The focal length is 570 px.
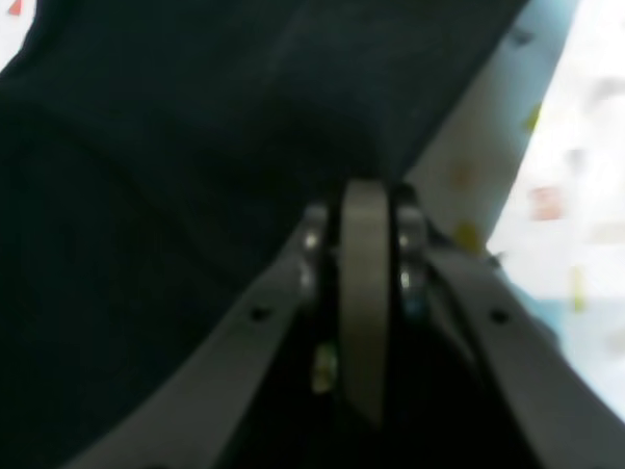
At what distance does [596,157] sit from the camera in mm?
147

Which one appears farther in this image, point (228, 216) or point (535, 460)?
point (228, 216)

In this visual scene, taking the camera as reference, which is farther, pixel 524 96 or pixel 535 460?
pixel 524 96

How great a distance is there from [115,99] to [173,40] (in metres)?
0.025

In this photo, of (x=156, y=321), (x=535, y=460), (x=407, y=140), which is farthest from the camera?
(x=156, y=321)

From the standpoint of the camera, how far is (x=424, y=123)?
0.460 feet

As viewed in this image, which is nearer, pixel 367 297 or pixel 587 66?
pixel 367 297

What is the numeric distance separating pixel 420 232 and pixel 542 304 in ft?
0.233

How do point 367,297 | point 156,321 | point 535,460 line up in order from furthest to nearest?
1. point 156,321
2. point 367,297
3. point 535,460

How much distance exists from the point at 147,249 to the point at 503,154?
0.107 metres

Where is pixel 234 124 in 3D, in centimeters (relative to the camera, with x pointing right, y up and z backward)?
(-2.1, 3.0, -16.5)

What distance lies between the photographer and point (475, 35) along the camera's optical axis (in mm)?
141

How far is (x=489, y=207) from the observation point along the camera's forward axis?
0.159 m

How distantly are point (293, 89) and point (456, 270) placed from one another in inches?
3.16

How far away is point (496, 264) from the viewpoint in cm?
15.9

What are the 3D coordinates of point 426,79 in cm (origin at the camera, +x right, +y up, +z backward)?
(2.9, 3.8, -14.2)

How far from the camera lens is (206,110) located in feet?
0.557

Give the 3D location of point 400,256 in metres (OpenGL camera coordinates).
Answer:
(0.016, -0.004, -0.100)

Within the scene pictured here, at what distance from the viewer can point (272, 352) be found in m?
0.077

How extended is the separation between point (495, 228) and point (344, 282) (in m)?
0.078

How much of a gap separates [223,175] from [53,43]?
80 mm

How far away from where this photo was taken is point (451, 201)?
6.44 inches

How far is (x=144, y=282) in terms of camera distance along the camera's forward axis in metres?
0.175
